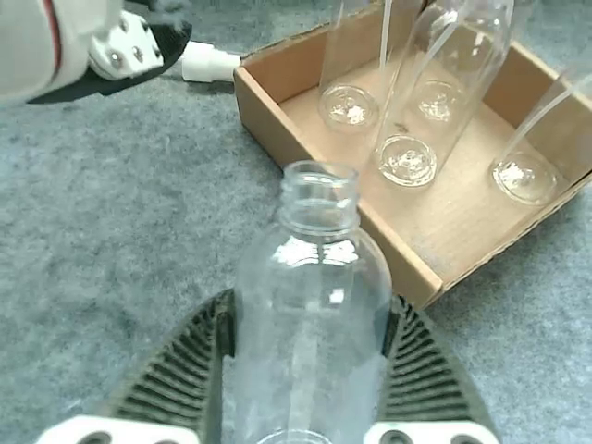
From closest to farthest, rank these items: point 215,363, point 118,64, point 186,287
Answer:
point 215,363 < point 118,64 < point 186,287

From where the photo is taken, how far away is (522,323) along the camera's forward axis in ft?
0.690

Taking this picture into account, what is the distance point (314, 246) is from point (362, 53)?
0.189 m

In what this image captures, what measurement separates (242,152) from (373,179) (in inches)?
3.07

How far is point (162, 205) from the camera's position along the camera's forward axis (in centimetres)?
22.3

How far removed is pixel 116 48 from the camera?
13.8 cm

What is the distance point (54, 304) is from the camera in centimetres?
19.3

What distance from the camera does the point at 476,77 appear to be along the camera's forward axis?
0.601ft

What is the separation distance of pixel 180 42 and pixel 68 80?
76mm

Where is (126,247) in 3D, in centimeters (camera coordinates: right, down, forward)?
(-9.1, 1.3, 20.9)

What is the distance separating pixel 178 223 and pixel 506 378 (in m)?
0.178

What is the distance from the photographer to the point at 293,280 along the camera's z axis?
0.108 metres

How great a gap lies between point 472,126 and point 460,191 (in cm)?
5.3

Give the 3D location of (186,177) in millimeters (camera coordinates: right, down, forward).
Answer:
(-67, -25, 233)

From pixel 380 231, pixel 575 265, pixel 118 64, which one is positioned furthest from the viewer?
pixel 575 265

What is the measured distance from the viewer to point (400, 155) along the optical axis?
0.250 m

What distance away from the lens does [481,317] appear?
0.687ft

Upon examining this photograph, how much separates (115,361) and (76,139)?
13.0 cm

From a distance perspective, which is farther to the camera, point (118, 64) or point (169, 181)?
point (169, 181)

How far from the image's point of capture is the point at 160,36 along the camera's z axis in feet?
0.612

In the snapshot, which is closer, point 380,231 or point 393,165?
point 380,231

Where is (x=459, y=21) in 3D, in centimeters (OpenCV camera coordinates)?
(6.0, -8.0, 16.6)

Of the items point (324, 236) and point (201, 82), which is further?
point (201, 82)
